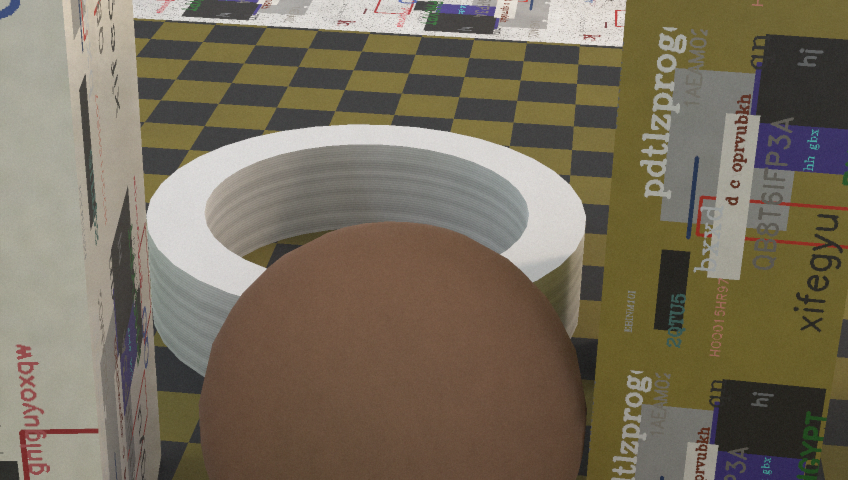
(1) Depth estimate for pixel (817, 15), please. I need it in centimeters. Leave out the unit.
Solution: 22.4
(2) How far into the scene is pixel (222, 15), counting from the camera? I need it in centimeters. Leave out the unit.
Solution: 248.9
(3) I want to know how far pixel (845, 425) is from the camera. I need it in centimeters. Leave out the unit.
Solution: 33.3
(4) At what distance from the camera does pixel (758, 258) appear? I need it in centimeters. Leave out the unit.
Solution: 24.2
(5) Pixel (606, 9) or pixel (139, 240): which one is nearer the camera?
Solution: pixel (139, 240)
